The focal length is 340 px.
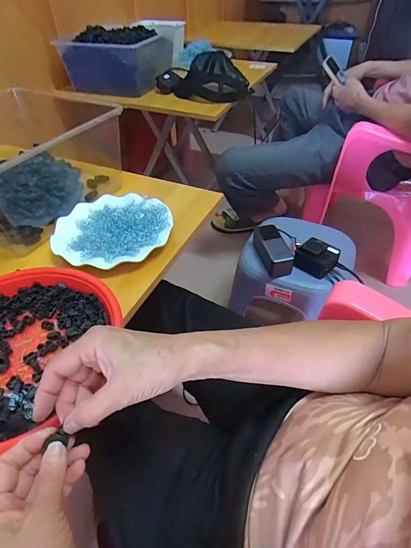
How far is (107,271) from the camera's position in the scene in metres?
0.474

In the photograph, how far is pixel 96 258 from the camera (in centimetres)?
50.1

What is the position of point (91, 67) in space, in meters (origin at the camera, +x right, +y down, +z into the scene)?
(-0.352, -0.637, 1.036)

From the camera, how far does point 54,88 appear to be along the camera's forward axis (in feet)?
3.633

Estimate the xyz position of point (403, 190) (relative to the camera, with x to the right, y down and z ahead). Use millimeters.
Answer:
(610, -259, 1033)

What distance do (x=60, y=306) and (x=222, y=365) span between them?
0.817 ft

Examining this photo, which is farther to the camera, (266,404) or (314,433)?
(266,404)

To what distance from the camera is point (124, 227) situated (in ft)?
1.740

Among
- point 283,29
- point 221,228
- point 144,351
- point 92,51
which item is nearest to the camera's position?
point 144,351

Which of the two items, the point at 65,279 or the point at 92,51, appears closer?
the point at 65,279

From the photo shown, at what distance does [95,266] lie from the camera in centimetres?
48.6

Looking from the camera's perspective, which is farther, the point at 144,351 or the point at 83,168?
the point at 83,168

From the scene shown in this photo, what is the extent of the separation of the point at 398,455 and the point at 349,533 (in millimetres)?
64

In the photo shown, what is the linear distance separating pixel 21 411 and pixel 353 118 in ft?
3.610

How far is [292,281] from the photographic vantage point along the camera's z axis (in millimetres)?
764

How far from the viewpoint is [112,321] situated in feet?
1.348

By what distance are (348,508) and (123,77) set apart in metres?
1.173

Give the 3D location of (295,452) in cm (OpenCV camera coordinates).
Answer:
(7.9, 15.7, 29.5)

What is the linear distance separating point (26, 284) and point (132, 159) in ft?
3.660

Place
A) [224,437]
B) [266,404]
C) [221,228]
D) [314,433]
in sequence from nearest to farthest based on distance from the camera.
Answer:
[314,433] → [266,404] → [224,437] → [221,228]

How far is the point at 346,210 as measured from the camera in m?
1.836

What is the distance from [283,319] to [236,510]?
0.789m

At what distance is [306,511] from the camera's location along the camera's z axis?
0.254 meters
